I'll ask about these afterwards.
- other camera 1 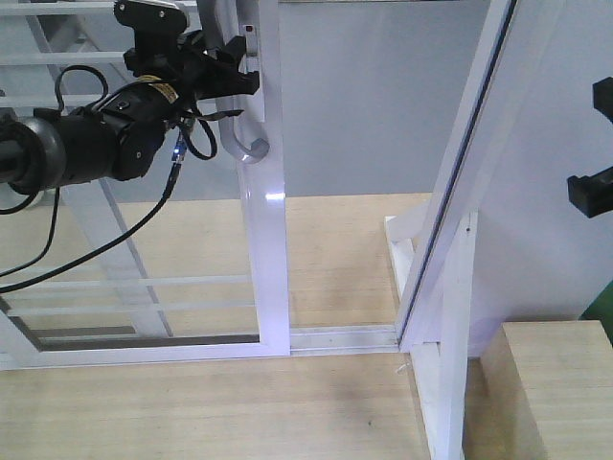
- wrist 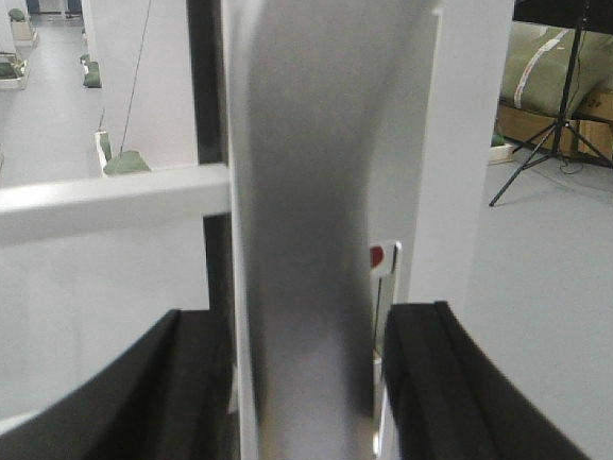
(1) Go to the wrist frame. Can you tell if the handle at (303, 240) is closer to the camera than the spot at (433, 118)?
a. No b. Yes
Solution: b
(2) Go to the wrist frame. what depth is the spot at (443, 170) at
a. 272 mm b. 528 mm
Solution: a
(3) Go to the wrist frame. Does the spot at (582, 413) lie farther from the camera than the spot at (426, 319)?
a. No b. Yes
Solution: b
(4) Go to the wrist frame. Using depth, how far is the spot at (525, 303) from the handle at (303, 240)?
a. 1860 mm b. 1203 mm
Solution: a
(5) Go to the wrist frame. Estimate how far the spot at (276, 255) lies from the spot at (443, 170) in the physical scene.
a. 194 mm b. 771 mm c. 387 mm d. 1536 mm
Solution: a
